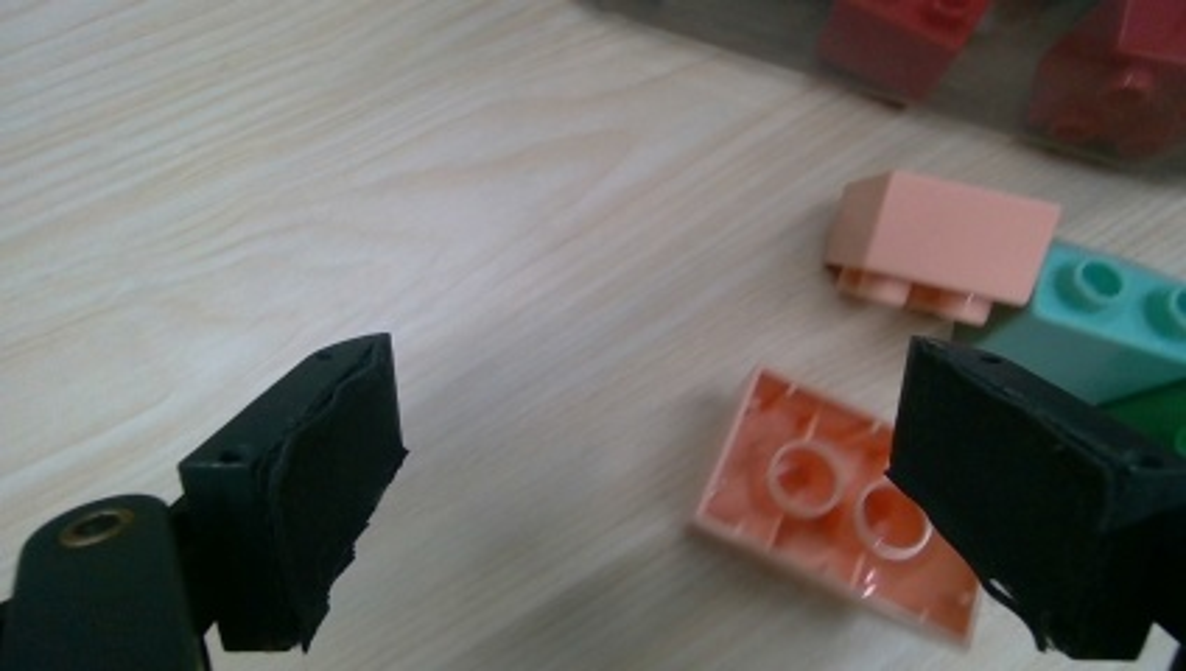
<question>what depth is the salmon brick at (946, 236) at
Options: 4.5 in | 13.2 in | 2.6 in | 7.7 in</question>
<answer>4.5 in</answer>
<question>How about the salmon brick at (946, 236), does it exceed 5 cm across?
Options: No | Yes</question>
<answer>No</answer>
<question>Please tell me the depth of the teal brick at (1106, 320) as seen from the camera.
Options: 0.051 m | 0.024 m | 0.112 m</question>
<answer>0.112 m</answer>
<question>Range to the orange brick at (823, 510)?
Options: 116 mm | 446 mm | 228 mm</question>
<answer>116 mm</answer>
